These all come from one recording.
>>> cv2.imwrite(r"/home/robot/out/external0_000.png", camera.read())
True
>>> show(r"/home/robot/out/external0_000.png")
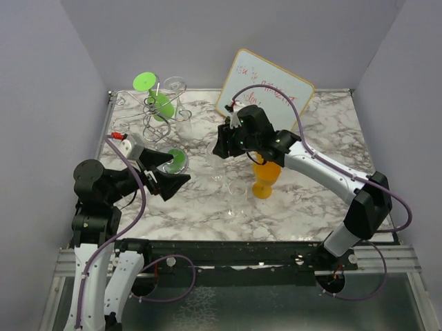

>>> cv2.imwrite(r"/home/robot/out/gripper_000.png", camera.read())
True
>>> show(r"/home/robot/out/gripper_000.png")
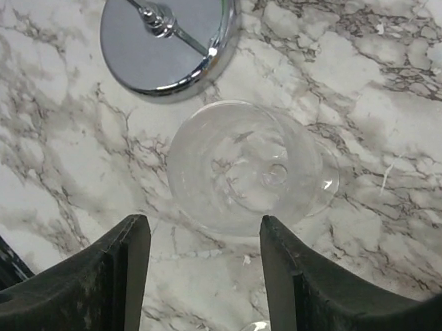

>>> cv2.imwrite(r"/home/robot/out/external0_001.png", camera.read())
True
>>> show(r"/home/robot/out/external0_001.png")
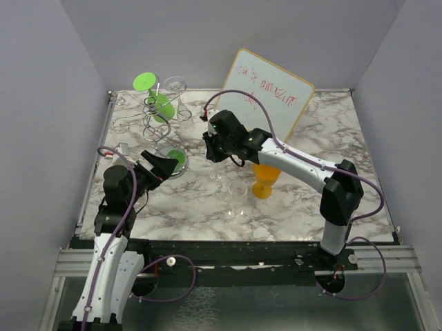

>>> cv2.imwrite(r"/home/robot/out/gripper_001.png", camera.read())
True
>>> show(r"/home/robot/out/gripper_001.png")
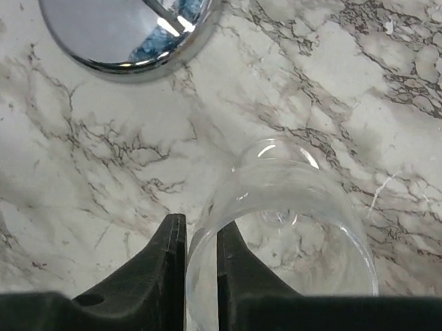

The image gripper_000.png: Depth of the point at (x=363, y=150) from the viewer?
Approximately 0.317 m.
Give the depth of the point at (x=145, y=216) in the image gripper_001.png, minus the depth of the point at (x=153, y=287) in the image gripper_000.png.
-0.066 m.
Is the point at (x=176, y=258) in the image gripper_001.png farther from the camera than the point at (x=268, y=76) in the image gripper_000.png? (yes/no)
No.
